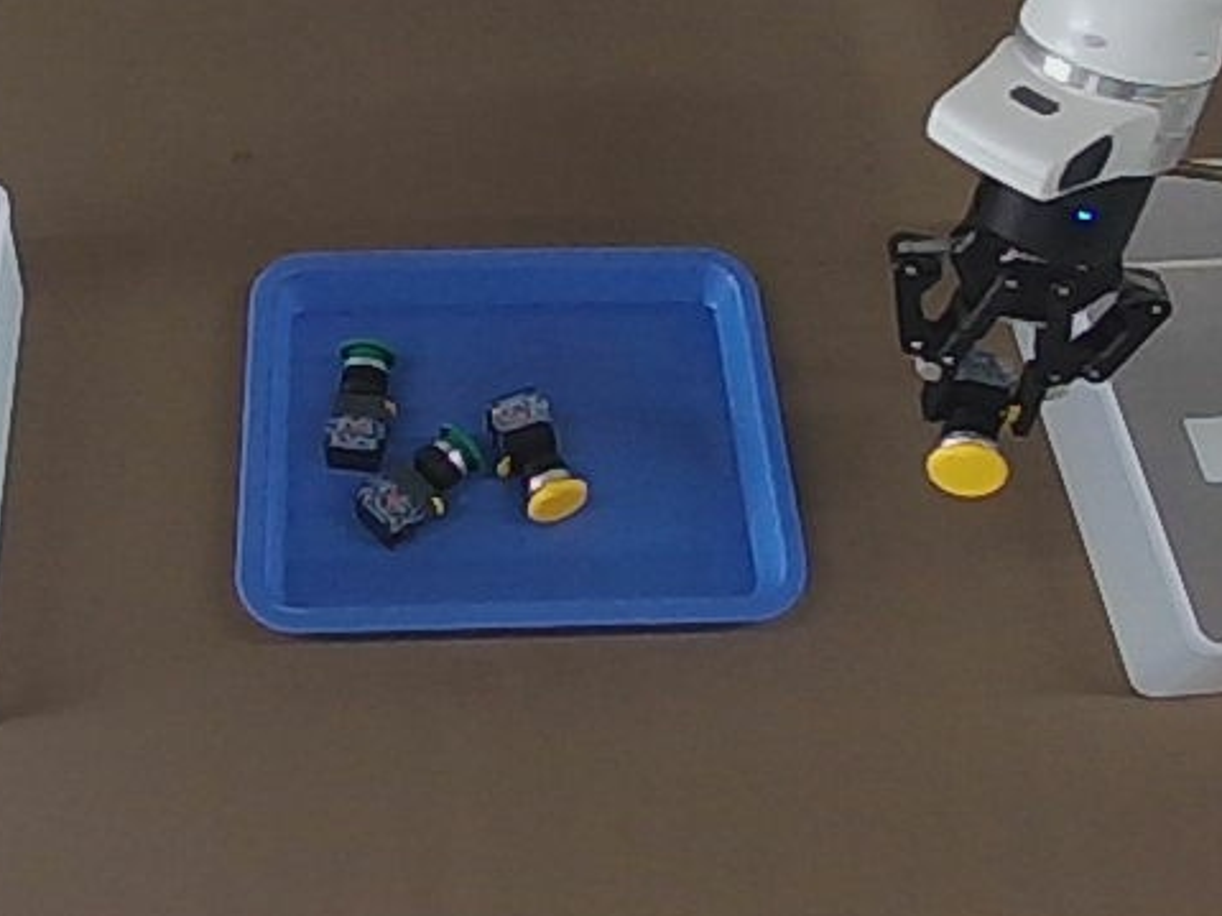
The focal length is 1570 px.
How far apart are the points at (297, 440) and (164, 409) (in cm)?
8.9
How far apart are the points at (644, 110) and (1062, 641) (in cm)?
46.6
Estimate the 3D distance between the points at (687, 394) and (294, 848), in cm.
37.3
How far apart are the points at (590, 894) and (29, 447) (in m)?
0.431
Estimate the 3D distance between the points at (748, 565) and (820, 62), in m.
0.429
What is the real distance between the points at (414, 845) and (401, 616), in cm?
12.4
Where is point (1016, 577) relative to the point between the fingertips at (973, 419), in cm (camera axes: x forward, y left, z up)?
11.1, -6.3, -10.7
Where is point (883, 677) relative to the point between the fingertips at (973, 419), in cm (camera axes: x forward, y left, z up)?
7.2, 2.8, -15.6
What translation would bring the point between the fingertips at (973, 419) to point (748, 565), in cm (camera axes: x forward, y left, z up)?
10.7, 9.9, -9.8
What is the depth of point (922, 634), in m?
0.922
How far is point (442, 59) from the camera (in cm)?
118.3
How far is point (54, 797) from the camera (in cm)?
85.6
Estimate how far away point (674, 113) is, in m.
1.159
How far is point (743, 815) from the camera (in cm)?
85.9
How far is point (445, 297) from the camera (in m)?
1.044
